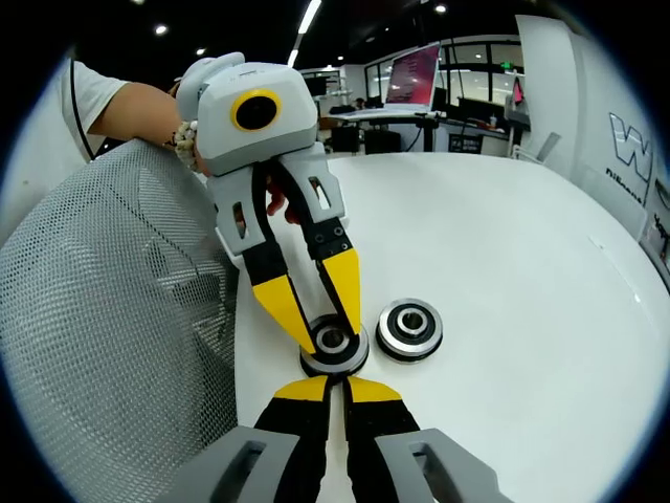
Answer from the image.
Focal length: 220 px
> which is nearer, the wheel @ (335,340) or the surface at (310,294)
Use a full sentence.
In this photo, of the wheel @ (335,340) and the surface at (310,294), the one closer to the camera is the wheel @ (335,340).
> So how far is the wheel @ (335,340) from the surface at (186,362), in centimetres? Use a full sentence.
Going straight from the wheel @ (335,340) to the surface at (186,362) covers 12.0 centimetres.
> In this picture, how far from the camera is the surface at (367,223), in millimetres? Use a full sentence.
In this image, the depth of the surface at (367,223) is roughly 246 millimetres.
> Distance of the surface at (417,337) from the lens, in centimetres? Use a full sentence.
The range from the camera to the surface at (417,337) is 12.2 centimetres.
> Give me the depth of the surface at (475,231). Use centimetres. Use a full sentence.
The distance between the lens and the surface at (475,231) is 22.1 centimetres.
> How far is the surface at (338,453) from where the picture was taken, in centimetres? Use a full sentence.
The camera sees the surface at (338,453) at a depth of 9.2 centimetres.
